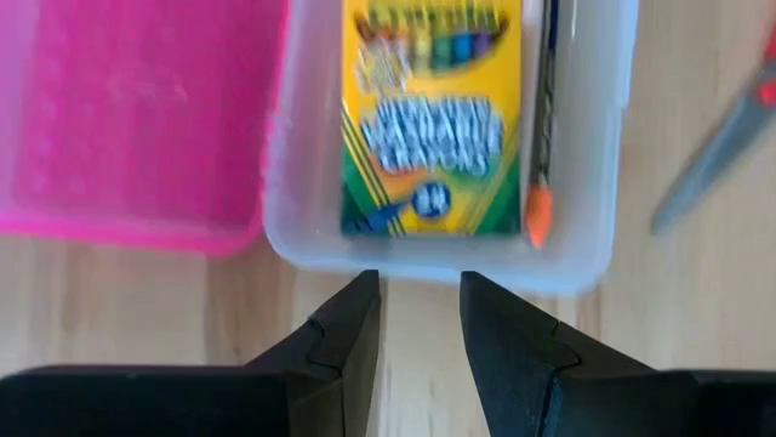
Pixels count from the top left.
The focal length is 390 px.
What side-to-side motion aligns the claw with the yellow-green crayon box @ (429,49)? (Unit: m) Answer: right by 0.005 meters
Vertical offset of the yellow-green crayon box w.r.t. gripper axis, tool frame. (Unit: m) Answer: up by 0.066 meters
